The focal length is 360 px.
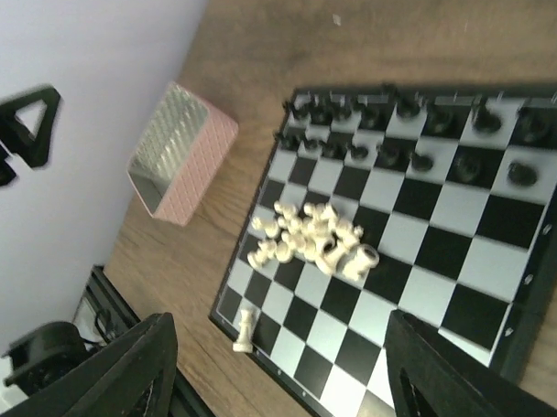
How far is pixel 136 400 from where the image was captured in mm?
76

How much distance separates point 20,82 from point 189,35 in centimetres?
33.5

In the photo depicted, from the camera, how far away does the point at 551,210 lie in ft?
0.694

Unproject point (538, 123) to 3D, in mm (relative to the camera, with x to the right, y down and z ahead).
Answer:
(164, -54, 224)

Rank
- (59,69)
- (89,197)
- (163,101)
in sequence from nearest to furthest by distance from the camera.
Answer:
(163,101), (59,69), (89,197)

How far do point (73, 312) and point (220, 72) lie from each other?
57.0 cm

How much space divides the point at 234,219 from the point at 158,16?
1.686ft

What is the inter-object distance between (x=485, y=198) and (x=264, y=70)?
1.150 ft

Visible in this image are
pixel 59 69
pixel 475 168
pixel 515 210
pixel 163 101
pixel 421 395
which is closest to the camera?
pixel 421 395

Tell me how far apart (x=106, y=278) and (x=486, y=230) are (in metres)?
0.656

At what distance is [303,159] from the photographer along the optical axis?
0.367 metres

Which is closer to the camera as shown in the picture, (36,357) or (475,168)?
(475,168)

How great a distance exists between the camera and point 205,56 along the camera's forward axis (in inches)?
24.94

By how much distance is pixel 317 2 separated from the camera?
44.9 cm

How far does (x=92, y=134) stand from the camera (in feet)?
2.233

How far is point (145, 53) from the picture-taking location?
2.325 feet

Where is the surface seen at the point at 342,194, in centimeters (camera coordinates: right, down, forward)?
(5.7, -1.3, 32.0)

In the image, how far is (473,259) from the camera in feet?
0.767

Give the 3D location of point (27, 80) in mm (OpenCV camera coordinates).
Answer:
(-429, -220, 598)

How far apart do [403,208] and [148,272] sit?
0.429 meters

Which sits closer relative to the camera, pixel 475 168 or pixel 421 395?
pixel 421 395

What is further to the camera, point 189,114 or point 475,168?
point 189,114

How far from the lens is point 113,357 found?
6.8cm
